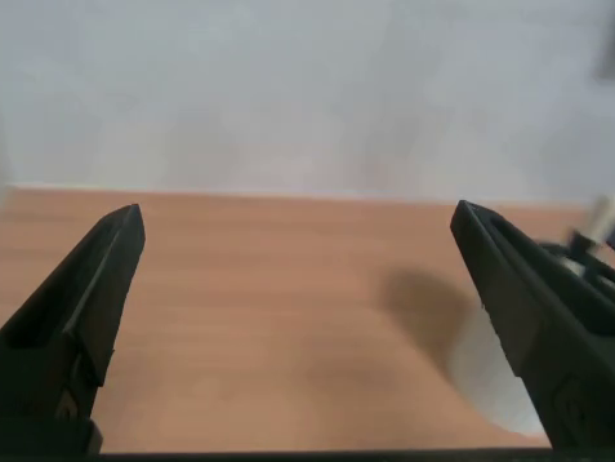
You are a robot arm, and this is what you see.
<question>Please report the distance between the lens and the counter located at column 244, row 283. (Unit: cm)</question>
<answer>70.0 centimetres.</answer>
<question>Calculate the distance from the holder located at column 498, row 373 to the counter located at column 244, row 283. (Unit: cm)</question>
<answer>39.2 centimetres.</answer>
<question>If you measured straight from the spot at pixel column 562, row 47 to the spot at pixel column 123, row 93 with a ruler, what would you get in cm?</question>
<answer>85.8 centimetres.</answer>
<question>Distance of the spot at pixel column 493, row 128 from the lens in cm?</question>
<answer>93.5 centimetres.</answer>
